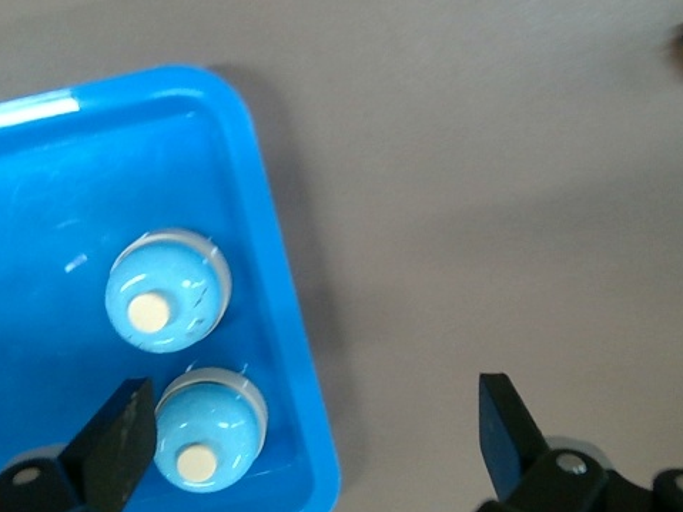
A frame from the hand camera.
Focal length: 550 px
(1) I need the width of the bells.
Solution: Around 0.062 metres
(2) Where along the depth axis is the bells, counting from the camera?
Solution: Around 0.269 metres
